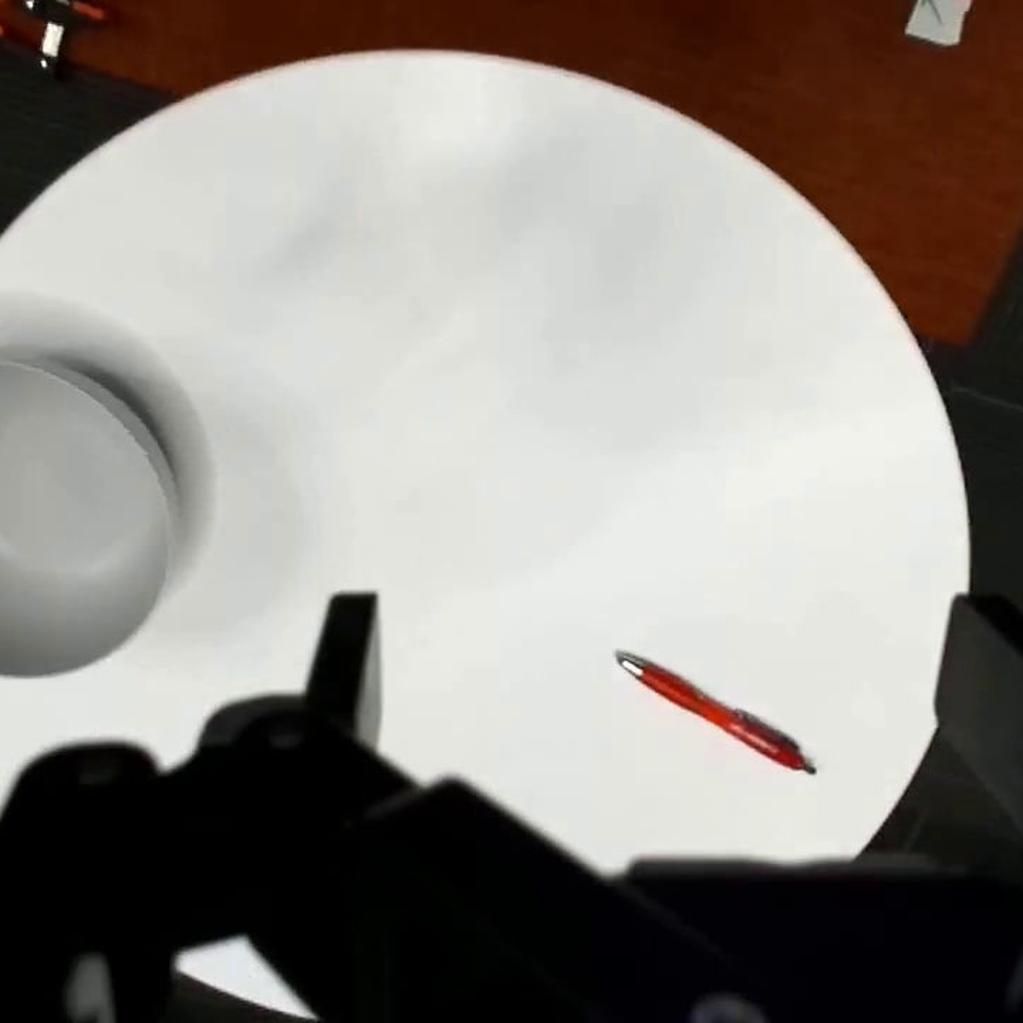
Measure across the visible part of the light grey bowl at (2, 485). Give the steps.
Physical size ~ 16.2 cm
Edges: (0, 358), (0, 674)
Size in the image = 674 - 358 = 316 px
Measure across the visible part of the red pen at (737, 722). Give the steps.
Physical size ~ 14.0 cm
Edges: (617, 652), (815, 768)
Size in the image = sqrt((815 - 617)**2 + (768 - 652)**2) = 229 px
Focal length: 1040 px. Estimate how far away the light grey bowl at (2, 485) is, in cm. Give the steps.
Depth = focal length * physical size / size in the image = 1040 * 16.2 / 316 = 53.3 cm
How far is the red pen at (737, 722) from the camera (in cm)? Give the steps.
Depth = focal length * physical size / size in the image = 1040 * 14.0 / 229 = 63.6 cm
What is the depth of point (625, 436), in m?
0.552
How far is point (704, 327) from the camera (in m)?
0.531
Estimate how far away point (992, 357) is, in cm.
120.3
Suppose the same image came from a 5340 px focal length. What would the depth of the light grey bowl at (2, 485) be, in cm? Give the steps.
Depth = focal length * physical size / size in the image = 5340 * 16.2 / 316 = 273.8 cm
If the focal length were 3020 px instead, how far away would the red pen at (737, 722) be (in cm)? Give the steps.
Depth = focal length * physical size / size in the image = 3020 * 14.0 / 229 = 184.6 cm
